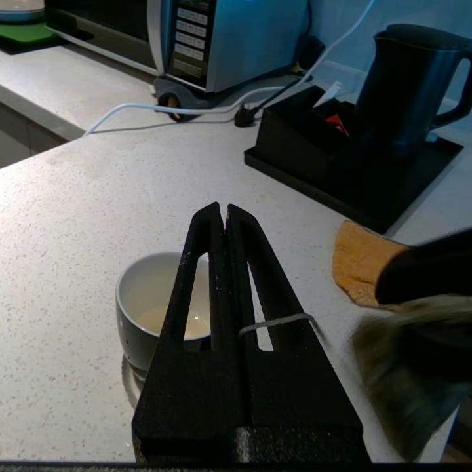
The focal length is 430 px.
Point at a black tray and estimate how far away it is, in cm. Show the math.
Location: (356, 191)
Opposite edges: (265, 112), (423, 191)
Span in pixels = sqrt((423 - 265)^2 + (191 - 112)^2) = 177 px
Physical span ≈ 27.2 cm
Distance = focal length * physical span / span in pixels = 430 * 27.2 / 177 = 66.1 cm
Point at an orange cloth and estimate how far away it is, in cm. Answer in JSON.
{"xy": [360, 262], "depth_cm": 50.0}
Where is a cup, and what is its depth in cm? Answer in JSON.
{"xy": [153, 295], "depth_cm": 33.8}
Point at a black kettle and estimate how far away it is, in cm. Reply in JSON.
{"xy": [412, 85], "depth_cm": 66.2}
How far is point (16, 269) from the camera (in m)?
0.458
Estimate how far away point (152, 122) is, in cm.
74.8
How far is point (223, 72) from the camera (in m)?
0.798
